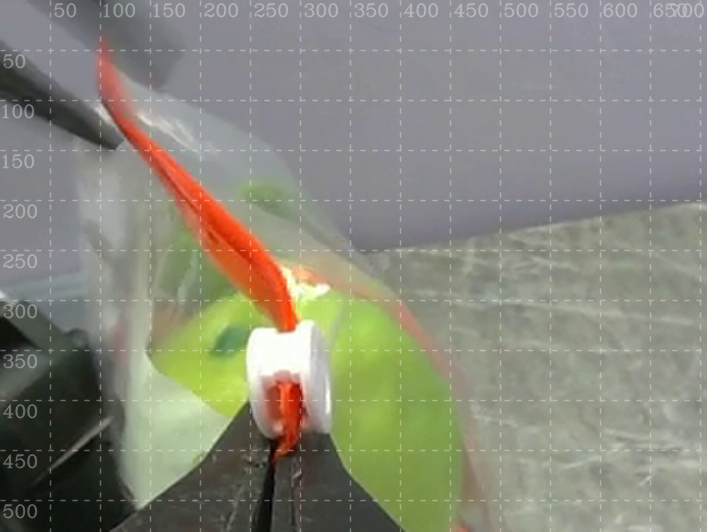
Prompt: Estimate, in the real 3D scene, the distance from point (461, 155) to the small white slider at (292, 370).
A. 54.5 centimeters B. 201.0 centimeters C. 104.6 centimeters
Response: A

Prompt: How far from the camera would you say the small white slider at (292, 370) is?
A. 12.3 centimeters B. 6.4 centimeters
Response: A

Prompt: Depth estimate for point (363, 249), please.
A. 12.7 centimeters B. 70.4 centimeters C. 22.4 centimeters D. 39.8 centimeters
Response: B

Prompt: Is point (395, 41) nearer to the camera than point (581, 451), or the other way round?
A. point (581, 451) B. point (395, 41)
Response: A

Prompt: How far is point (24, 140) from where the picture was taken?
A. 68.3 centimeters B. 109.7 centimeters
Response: A

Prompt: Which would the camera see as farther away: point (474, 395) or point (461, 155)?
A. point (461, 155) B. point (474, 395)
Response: A

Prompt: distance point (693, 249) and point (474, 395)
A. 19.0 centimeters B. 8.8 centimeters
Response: A

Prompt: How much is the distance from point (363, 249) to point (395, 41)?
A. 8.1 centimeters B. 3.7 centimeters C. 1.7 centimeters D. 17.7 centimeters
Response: D

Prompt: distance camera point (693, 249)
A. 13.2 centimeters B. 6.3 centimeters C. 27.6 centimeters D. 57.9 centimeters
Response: D

